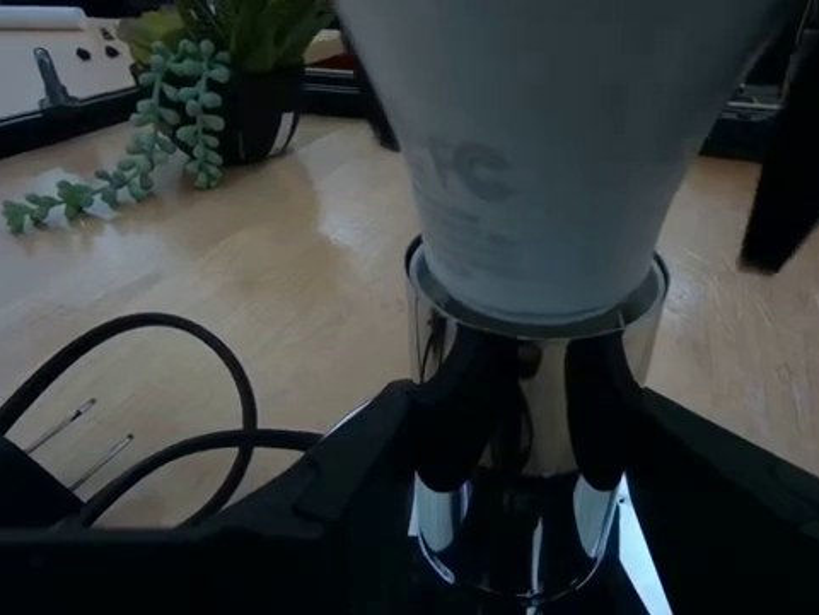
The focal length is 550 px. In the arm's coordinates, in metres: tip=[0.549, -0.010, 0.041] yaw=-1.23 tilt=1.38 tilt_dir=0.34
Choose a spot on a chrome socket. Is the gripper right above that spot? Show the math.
Chrome socket: pixel (517, 451)
Spot straight below the gripper: (500, 543)
Error right in the picture: about -0.003 m
Error up in the picture: about -0.019 m, ignoring height (the point only appears above the landing spot because of the viewpoint)
Picture right, in the arm's axes = (cos(yaw), sin(yaw)) = (cos(-1.23), sin(-1.23)) = (0.334, -0.942)
Picture up, in the arm's axes = (-sin(yaw), cos(yaw)) = (0.942, 0.334)
Move = error right * picture right + error up * picture up = -0.003 * (0.334, -0.942) + (-0.019) * (0.942, 0.334) = (-0.019, -0.004) m
Goal = tip + move = (0.549, -0.010) + (-0.019, -0.004) = (0.530, -0.014) m
Length of the move = sqrt((-0.019)^2 + (-0.004)^2) = 0.019 m
Lined up (within 0.02 m)? 0.019 < 0.02, so yes
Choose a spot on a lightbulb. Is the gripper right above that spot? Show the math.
Lightbulb: pixel (540, 156)
Spot straight below the gripper: (500, 543)
Error right in the picture: about -0.004 m
Error up in the picture: about -0.021 m, ignoring height (the point only appears above the landing spot because of the viewpoint)
Picture right, in the arm's axes = (cos(yaw), sin(yaw)) = (cos(-1.23), sin(-1.23)) = (0.334, -0.942)
Picture up, in the arm's axes = (-sin(yaw), cos(yaw)) = (0.942, 0.334)
Move = error right * picture right + error up * picture up = -0.004 * (0.334, -0.942) + (-0.021) * (0.942, 0.334) = (-0.021, -0.003) m
Goal = tip + move = (0.549, -0.010) + (-0.021, -0.003) = (0.528, -0.013) m
Length of the move = sqrt((-0.021)^2 + (-0.003)^2) = 0.021 m
Lined up (within 0.02 m)? 0.021 >= 0.02, so no
